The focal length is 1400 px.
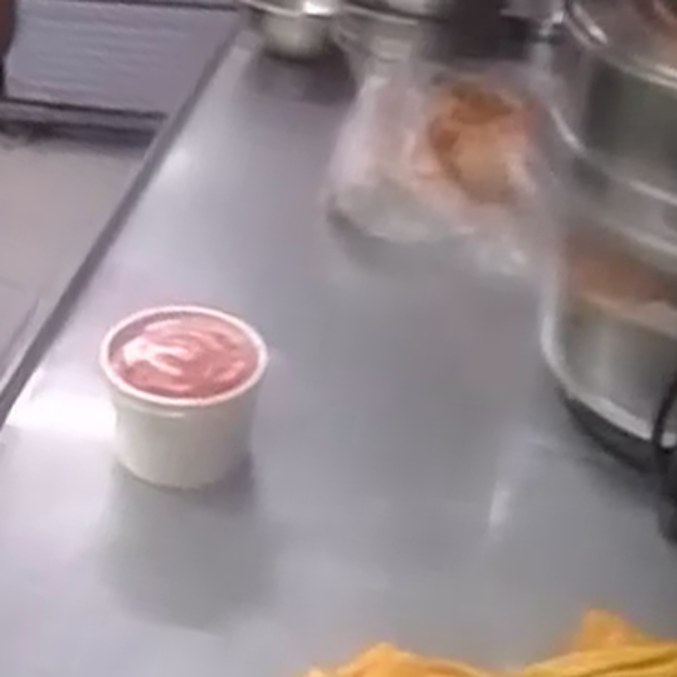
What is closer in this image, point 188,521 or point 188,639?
point 188,639

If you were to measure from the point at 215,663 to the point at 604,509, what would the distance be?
0.308 m

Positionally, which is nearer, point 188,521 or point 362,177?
point 188,521

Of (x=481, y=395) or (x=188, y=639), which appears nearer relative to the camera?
(x=188, y=639)

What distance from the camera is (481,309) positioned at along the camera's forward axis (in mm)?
1196

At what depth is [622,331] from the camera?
3.043 ft

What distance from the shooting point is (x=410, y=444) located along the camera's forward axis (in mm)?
1104

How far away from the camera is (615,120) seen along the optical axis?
2.979 ft

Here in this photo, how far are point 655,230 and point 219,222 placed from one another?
0.556 m

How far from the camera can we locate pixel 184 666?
2.632 feet

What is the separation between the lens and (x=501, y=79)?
126.2 cm

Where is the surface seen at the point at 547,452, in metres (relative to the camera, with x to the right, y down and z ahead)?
(0.149, 0.081, 1.019)

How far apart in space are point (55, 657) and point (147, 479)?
150 millimetres

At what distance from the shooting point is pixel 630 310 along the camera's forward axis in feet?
2.995

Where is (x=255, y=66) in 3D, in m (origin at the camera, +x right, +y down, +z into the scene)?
(-0.094, -0.310, 1.583)

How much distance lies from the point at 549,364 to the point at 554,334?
23mm

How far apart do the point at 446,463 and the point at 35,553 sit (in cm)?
33.5

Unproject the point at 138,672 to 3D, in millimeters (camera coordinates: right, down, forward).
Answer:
(-114, 190, 799)

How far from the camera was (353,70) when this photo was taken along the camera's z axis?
1.489 metres

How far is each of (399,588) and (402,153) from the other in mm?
535

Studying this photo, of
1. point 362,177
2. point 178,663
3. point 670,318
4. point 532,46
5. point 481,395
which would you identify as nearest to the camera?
point 178,663

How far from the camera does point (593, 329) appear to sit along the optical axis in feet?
3.143

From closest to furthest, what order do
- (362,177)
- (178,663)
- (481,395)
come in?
(178,663), (481,395), (362,177)
